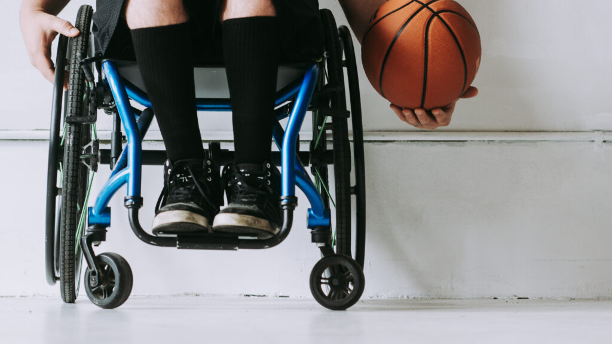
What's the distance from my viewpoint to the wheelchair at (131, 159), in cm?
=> 157.6 cm.
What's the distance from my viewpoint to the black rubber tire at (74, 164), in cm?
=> 166.7 cm.
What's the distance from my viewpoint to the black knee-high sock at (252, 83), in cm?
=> 152.4 cm.
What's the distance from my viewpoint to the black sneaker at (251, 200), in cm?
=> 151.5 cm.
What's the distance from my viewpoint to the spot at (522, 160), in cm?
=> 225.4 cm.
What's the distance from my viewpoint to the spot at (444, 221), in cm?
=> 223.3 cm.
